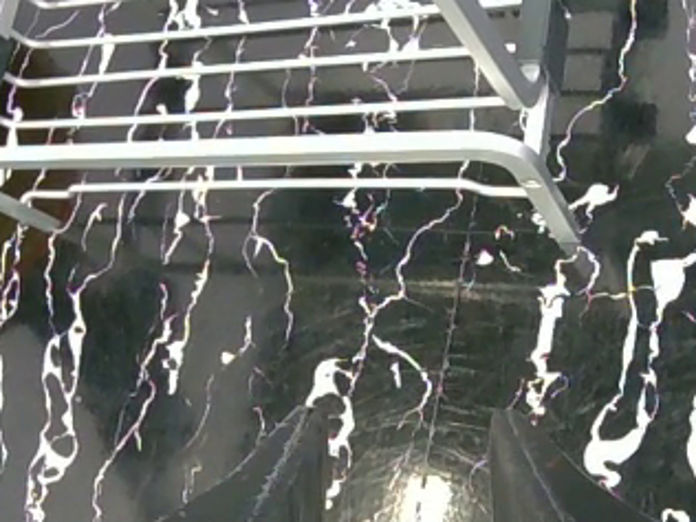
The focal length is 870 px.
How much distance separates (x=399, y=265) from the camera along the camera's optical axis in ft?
1.31

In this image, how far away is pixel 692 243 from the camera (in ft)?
1.13

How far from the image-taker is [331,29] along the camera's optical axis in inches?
17.97

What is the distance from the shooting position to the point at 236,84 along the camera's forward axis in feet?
1.55

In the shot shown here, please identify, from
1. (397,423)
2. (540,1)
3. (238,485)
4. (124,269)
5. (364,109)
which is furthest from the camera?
(124,269)

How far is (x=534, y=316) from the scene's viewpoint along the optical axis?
0.37 m

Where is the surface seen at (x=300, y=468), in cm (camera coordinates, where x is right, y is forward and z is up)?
(-0.6, 11.4, -2.7)

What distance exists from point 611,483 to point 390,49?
0.771 ft

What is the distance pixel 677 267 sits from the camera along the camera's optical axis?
0.34 meters

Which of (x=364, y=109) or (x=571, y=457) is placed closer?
(x=571, y=457)

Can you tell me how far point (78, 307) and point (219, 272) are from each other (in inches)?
3.54

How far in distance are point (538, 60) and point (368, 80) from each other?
5.94 inches

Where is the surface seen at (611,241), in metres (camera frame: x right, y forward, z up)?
(0.112, 0.360, 0.008)

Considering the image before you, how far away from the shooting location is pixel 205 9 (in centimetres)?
49.8

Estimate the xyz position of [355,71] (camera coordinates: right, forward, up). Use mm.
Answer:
(5, 442, 95)

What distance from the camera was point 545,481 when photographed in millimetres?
104

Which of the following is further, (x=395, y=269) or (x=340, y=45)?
(x=340, y=45)

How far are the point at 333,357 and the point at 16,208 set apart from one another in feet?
0.66

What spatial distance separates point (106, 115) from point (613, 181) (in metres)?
0.29

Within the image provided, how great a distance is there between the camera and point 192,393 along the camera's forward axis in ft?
1.41

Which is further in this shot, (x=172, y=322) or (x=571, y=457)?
(x=172, y=322)

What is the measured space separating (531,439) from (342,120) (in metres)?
0.33

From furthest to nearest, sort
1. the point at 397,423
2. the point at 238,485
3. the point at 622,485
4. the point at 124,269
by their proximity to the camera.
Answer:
the point at 124,269, the point at 397,423, the point at 622,485, the point at 238,485
